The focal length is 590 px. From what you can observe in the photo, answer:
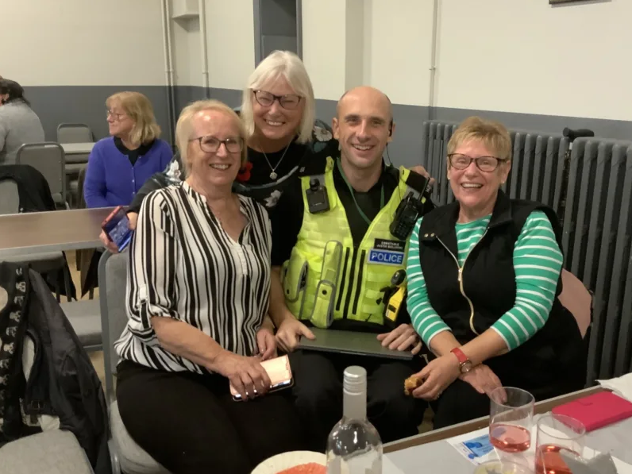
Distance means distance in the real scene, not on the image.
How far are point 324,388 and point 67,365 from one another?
2.27 feet

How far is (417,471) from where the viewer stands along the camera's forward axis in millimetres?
985

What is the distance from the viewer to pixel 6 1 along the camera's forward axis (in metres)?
6.95

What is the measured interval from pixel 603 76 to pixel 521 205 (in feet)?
3.78

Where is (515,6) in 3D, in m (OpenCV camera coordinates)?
(0.99, -1.15, 2.87)

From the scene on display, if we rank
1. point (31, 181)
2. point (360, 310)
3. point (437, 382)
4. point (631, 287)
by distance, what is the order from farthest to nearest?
point (31, 181) > point (631, 287) > point (360, 310) > point (437, 382)

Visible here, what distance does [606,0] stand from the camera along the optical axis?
2415 mm

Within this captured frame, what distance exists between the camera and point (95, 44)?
7.45 meters

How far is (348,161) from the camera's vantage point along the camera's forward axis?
6.31ft

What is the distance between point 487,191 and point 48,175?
13.0ft

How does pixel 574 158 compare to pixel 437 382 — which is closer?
pixel 437 382

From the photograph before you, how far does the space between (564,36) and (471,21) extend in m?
0.67

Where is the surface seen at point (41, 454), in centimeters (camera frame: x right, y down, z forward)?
(-69, 55, 151)

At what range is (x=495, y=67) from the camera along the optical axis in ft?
9.92

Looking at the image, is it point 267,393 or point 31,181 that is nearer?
point 267,393

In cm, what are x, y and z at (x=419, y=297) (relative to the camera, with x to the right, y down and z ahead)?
(31, 18, 174)

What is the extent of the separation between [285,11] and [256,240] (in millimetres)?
4231

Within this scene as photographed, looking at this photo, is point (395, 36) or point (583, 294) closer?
point (583, 294)

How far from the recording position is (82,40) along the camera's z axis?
290 inches

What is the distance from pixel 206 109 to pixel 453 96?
2.01 m

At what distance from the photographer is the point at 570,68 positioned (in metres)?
2.61

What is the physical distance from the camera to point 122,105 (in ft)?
11.1

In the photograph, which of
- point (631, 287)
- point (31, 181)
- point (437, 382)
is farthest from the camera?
point (31, 181)
